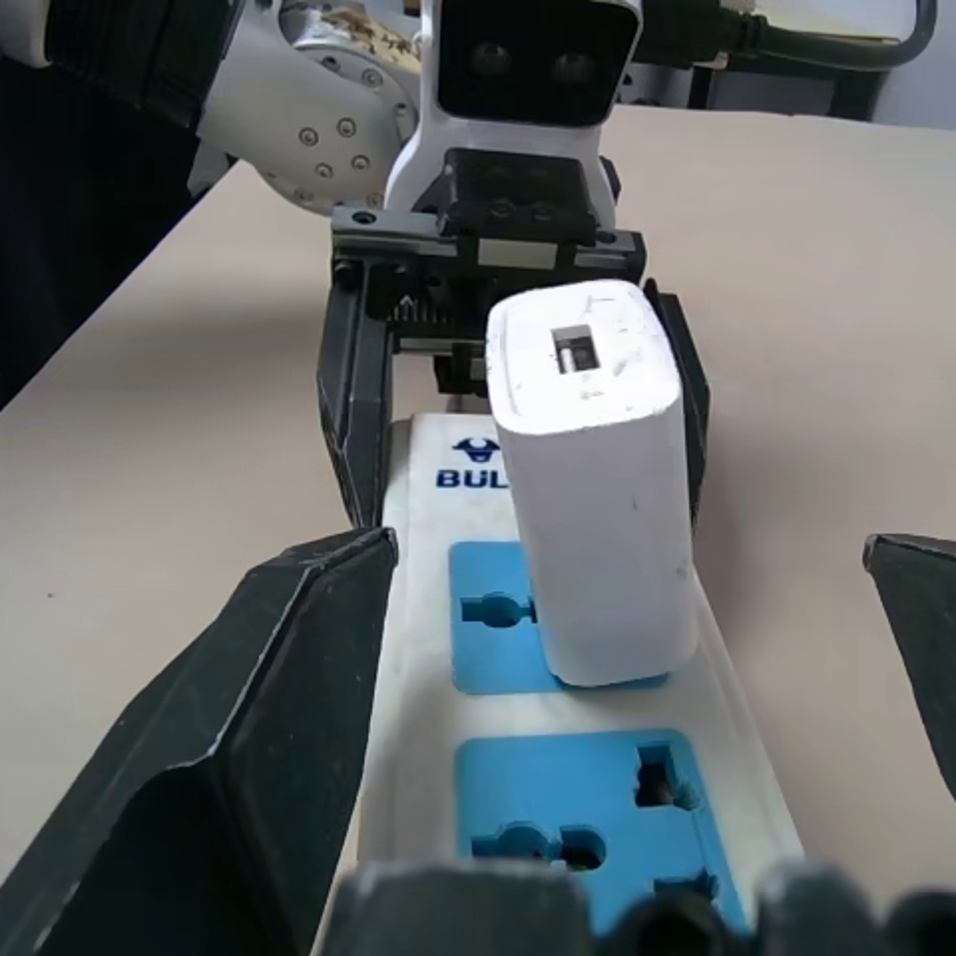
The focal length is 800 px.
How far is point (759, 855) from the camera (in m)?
0.103
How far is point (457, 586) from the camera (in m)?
0.134
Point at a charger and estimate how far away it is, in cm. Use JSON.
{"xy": [590, 478], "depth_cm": 10.0}
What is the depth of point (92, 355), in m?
0.262
